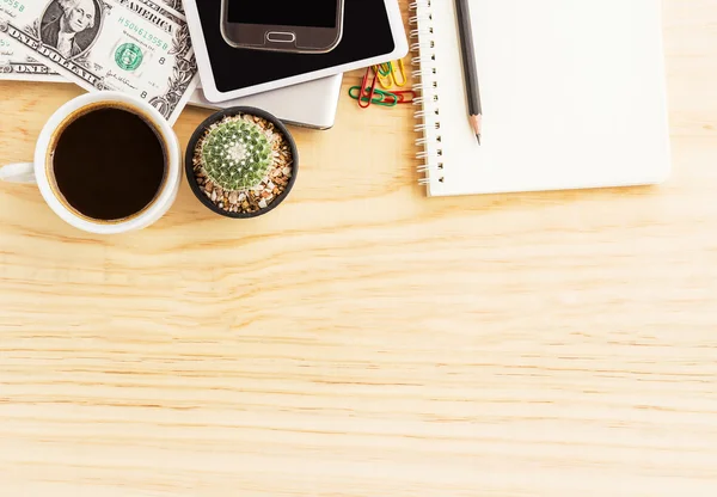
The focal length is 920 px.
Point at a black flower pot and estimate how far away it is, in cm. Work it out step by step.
Location: (201, 134)
Endpoints: (185, 172), (295, 145)
Size in the image = sqrt((295 - 185)**2 + (172 - 145)**2) = 113 px
Real size ~ 6.4 cm
Distance from the camera = focal length * real size / size in the image = 920 * 6.4 / 113 = 52.1 cm
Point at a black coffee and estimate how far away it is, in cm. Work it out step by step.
Location: (109, 164)
Endpoints: (62, 194), (155, 132)
Size in the image = sqrt((155 - 62)**2 + (194 - 132)**2) = 112 px
Real size ~ 6.3 cm
Distance from the camera = focal length * real size / size in the image = 920 * 6.3 / 112 = 51.8 cm
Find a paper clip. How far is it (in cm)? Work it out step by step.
Location: (375, 98)
Endpoints: (349, 92), (398, 102)
Size in the image = sqrt((398 - 349)**2 + (102 - 92)**2) = 50 px
Real size ~ 3.1 cm
Distance from the camera = focal length * real size / size in the image = 920 * 3.1 / 50 = 57.0 cm
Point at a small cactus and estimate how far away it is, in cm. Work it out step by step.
Location: (237, 154)
Endpoints: (233, 118), (239, 189)
Size in the image = sqrt((239 - 233)**2 + (189 - 118)**2) = 71 px
Real size ~ 3.8 cm
Distance from the camera = focal length * real size / size in the image = 920 * 3.8 / 71 = 49.2 cm
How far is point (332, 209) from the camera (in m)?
0.557
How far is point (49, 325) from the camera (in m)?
0.545
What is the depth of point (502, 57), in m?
0.559
